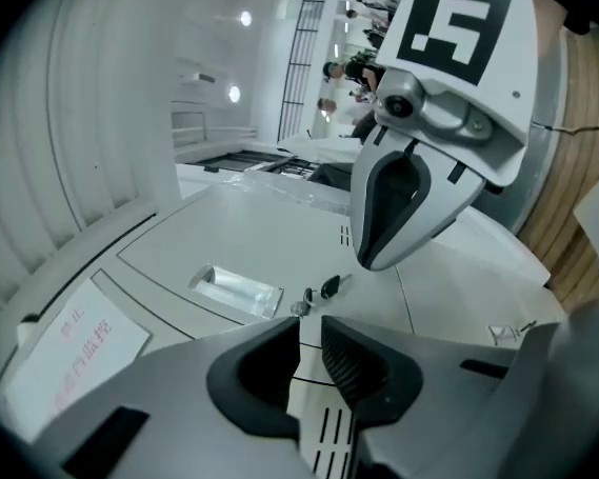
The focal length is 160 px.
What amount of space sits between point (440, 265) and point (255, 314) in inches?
14.26

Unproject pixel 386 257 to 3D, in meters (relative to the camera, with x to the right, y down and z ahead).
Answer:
(0.064, 0.014, 0.108)

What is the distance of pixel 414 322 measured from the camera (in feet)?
0.53

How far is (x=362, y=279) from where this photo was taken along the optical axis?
21.1 cm

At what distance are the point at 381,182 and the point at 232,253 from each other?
0.20 metres

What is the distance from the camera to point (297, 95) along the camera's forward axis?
166.28 inches

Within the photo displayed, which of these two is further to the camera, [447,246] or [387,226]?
[447,246]

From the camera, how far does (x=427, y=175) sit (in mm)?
79

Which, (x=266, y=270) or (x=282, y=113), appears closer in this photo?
(x=266, y=270)

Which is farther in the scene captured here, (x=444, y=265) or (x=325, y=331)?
(x=444, y=265)

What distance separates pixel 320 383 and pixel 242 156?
17.292 feet

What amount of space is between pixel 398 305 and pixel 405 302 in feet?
0.06

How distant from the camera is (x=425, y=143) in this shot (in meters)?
0.08

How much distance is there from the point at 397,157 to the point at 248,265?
0.642 feet

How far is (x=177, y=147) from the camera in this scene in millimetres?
2779

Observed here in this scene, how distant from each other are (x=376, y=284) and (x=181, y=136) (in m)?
4.44

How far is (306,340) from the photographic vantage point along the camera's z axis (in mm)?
137

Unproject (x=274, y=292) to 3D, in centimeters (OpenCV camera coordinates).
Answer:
(-2.9, 6.0, 17.6)

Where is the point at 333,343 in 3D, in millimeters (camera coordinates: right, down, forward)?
(20, 63, 85)

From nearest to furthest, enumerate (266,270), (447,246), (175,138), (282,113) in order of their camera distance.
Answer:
(266,270) → (447,246) → (175,138) → (282,113)

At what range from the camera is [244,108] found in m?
4.45

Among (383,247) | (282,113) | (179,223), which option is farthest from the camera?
(282,113)

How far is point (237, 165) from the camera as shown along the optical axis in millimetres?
3543
